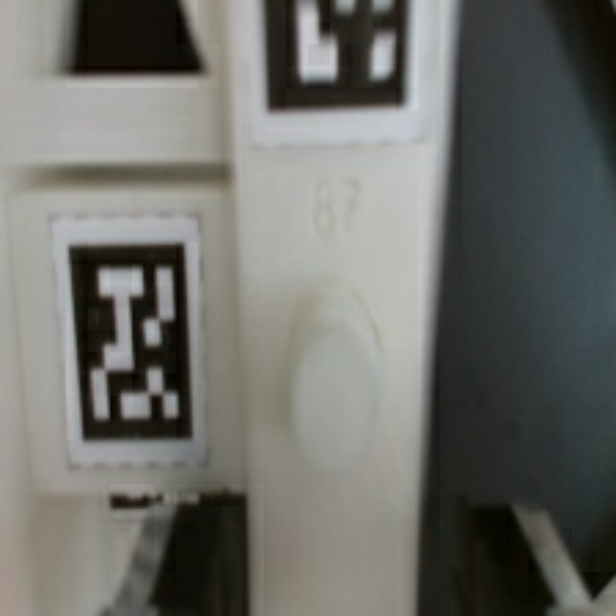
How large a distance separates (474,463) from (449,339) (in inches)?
1.29

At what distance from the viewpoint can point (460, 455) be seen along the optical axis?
182 mm

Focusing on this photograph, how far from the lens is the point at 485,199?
6.64 inches

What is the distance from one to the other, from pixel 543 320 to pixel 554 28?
2.46 inches

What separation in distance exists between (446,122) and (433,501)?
8.9 cm

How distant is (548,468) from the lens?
0.182 m

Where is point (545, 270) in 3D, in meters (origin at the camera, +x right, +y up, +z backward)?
(0.092, 0.007, -0.172)

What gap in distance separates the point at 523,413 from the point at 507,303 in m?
0.028

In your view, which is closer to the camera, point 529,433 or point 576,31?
point 576,31

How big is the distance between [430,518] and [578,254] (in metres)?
0.084

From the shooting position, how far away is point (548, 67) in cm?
16.2

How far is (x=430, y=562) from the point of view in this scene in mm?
189

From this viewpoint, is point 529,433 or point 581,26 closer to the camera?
point 581,26

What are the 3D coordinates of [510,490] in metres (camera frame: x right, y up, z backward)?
(0.083, -0.045, -0.184)

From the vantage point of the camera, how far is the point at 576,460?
0.182 metres

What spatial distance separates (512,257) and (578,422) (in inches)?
1.95

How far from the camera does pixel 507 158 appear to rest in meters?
0.166

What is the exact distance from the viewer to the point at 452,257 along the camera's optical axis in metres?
0.172

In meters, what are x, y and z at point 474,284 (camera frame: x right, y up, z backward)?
(0.064, 0.004, -0.173)

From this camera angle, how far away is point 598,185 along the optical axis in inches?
6.58

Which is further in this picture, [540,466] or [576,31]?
[540,466]
